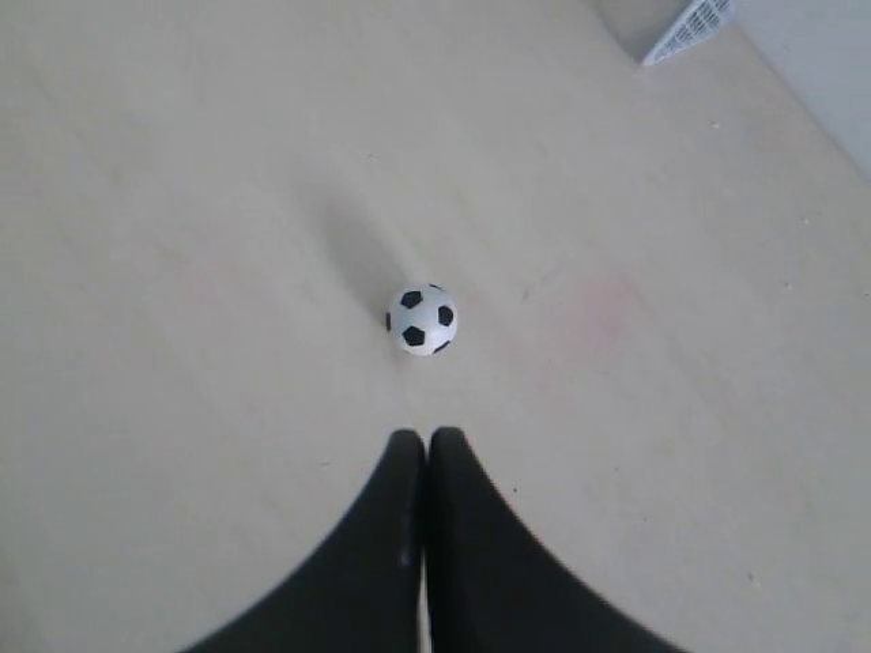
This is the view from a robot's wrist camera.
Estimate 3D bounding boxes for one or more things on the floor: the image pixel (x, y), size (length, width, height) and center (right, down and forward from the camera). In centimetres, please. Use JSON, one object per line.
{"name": "black and white ball", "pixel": [422, 320], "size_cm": [3.1, 2.9, 3.4], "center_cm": [-1.0, 0.1, 32.6]}

